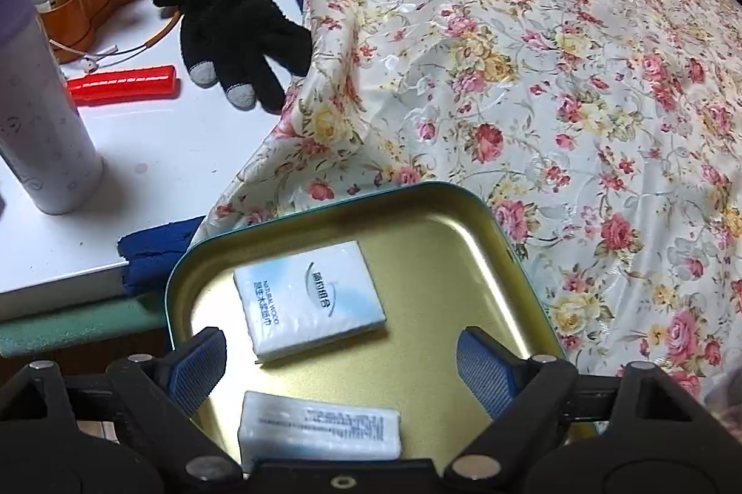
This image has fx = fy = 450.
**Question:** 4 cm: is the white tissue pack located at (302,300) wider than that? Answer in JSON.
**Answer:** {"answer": true}

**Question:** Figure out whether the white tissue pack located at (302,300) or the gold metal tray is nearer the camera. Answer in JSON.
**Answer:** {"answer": "white tissue pack"}

